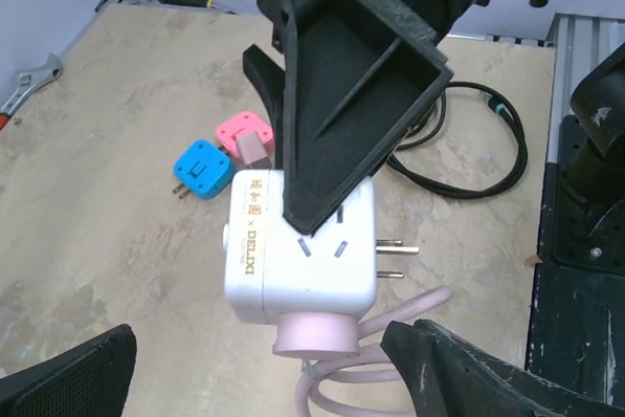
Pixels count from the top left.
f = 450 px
the plug near (205, 168) left/right of gripper = left
TCP to the plug near (205, 168) along tool axis (mm) = 340
